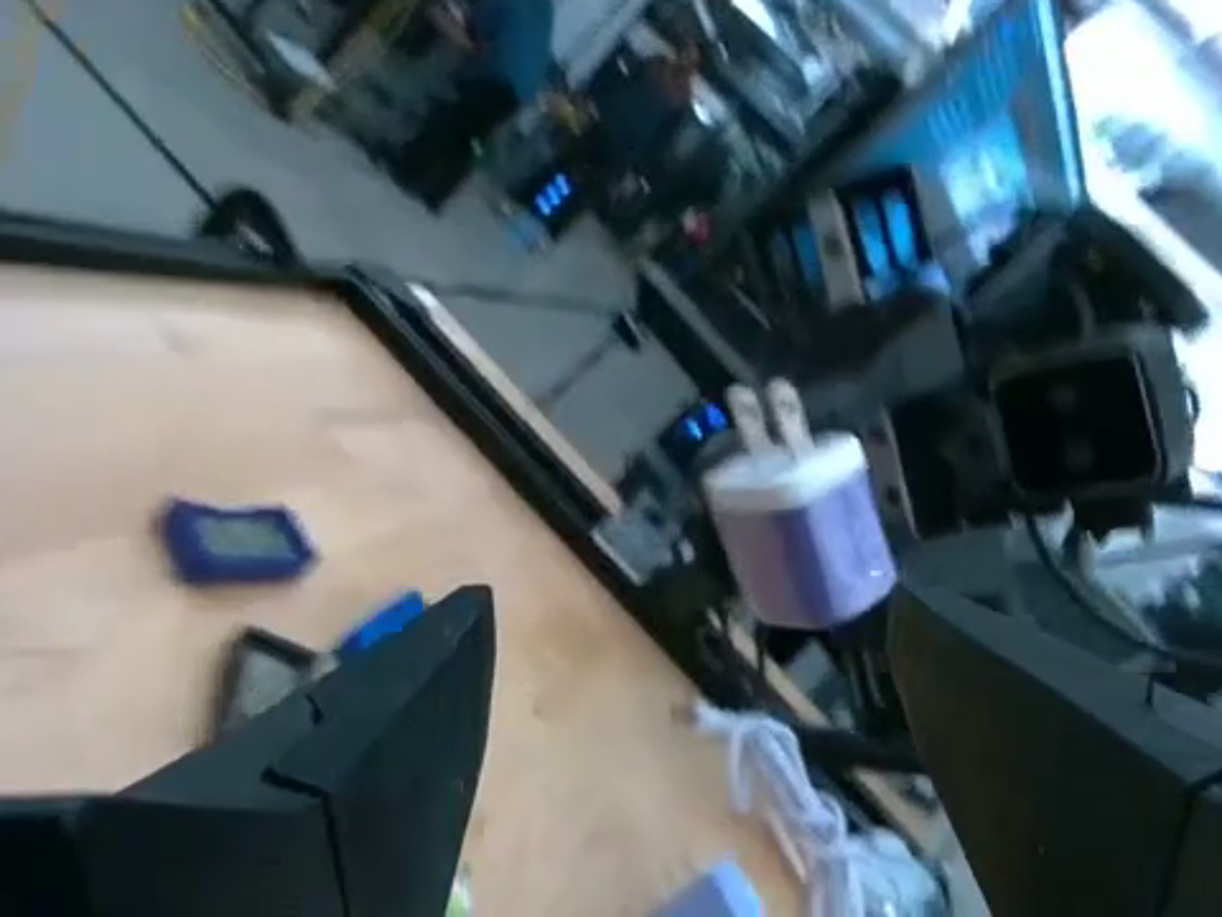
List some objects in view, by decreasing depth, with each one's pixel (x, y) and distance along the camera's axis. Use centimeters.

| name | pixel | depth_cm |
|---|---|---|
| black electronic device | [243, 217] | 58.3 |
| white cable | [843, 874] | 50.7 |
| blue plastic object | [204, 543] | 33.9 |
| black electronic device | [1108, 416] | 24.2 |

